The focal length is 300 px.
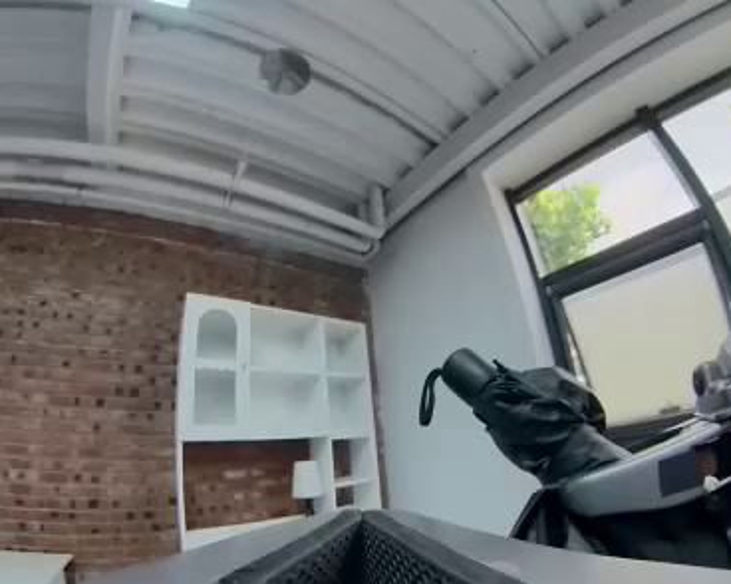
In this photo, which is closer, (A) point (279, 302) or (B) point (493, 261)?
(B) point (493, 261)

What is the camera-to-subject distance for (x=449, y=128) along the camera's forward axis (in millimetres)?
1818

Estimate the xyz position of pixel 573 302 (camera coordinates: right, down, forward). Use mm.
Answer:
(1119, 15, 1469)

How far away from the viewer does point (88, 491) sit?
83.3 cm

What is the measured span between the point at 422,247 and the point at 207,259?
4.455 ft

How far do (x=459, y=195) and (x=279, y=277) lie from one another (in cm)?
125.9

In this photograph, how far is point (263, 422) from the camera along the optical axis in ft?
4.65

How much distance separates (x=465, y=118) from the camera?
1.76 m

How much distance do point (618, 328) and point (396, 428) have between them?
1427 millimetres

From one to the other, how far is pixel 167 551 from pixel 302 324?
4.510ft

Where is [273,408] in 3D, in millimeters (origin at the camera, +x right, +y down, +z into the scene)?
(-502, 614, 1485)

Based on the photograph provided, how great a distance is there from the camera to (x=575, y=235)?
1.56 meters

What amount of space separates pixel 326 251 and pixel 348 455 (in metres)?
1.44

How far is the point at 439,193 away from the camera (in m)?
2.01

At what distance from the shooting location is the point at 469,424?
1.45 meters

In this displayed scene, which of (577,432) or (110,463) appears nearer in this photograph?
(577,432)

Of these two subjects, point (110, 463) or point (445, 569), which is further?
point (110, 463)

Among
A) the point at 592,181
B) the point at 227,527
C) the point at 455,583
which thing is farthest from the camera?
the point at 592,181

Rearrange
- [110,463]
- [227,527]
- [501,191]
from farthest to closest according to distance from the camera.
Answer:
1. [501,191]
2. [227,527]
3. [110,463]

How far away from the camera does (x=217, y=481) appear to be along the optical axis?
1193mm

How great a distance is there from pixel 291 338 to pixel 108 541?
1.43m

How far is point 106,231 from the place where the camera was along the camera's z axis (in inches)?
55.35

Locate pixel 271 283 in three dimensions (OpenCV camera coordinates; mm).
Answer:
(-605, -70, 1911)
